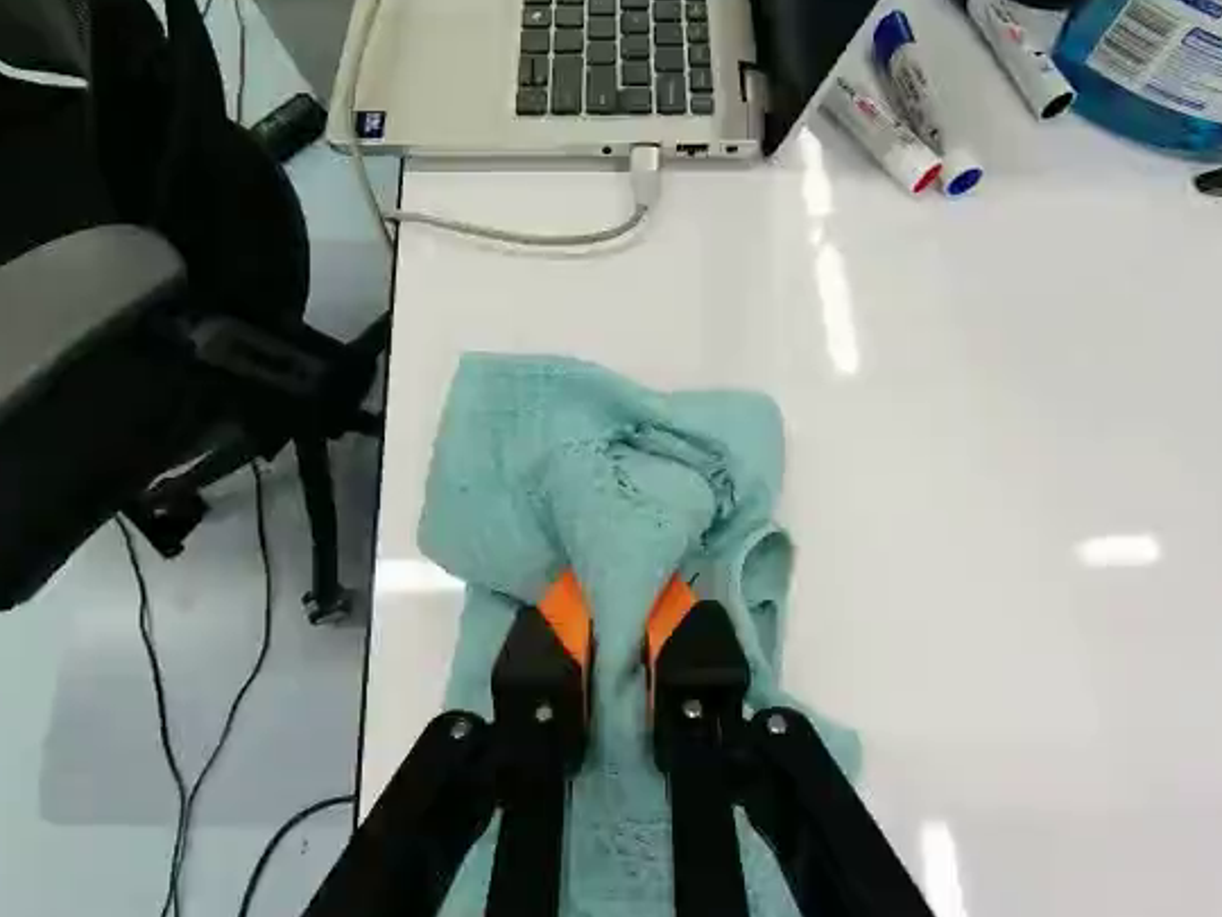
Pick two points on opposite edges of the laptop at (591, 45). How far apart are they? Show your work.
Actual size ≈ 24.4 cm
Opposite edges: (349, 45), (847, 45)
Apparent size = 847 - 349 = 498 px
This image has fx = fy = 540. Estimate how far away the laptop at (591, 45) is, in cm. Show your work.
Depth = focal length · actual size / apparent size = 540 · 24.4 / 498 = 26.5 cm
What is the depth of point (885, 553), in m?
0.220
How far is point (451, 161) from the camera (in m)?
0.278
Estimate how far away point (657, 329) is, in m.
0.249
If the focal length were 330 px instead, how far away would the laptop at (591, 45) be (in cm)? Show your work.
Depth = focal length · actual size / apparent size = 330 · 24.4 / 498 = 16.2 cm
